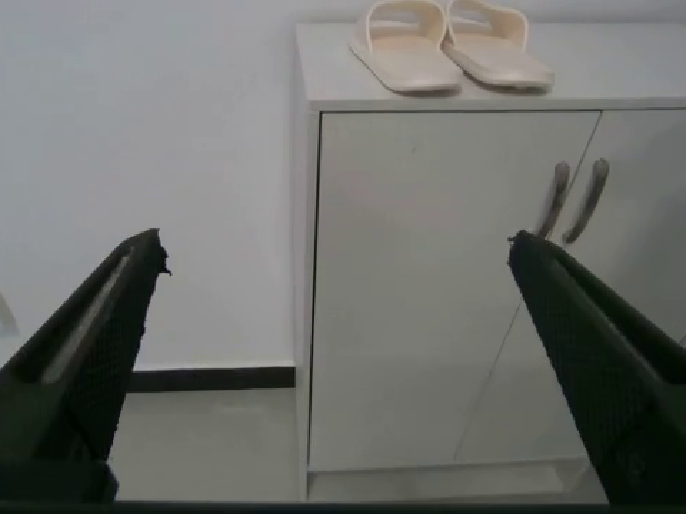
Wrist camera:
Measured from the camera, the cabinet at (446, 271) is 454mm away.
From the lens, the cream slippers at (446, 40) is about 407mm away.
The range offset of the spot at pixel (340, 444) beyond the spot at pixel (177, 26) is 130mm.
